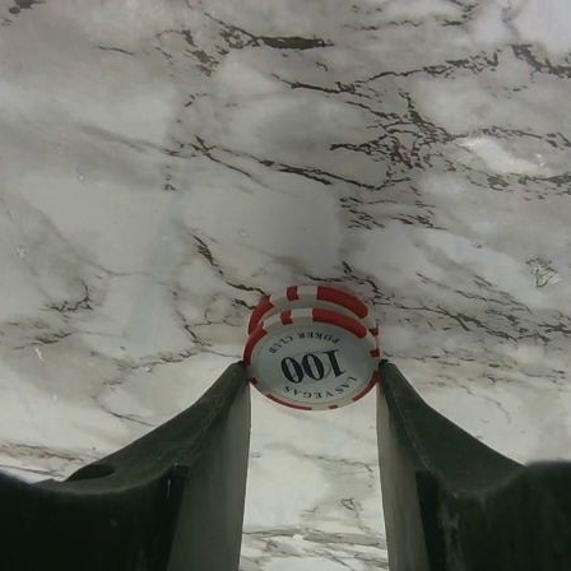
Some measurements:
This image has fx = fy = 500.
the red-and-white chip seen at (312, 357) camera depth: 5 in
